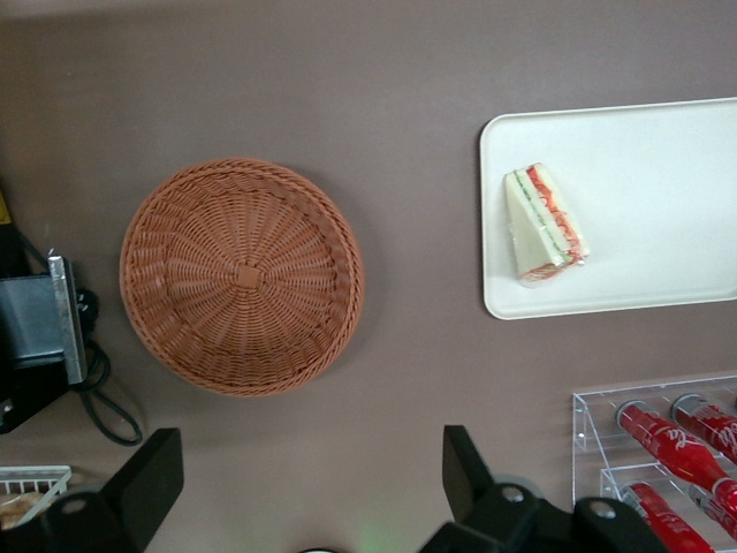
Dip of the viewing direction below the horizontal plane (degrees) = 78
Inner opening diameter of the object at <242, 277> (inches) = 10.8
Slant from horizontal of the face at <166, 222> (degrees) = 52
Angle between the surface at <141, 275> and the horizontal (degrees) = 54
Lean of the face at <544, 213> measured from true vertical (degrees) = 41
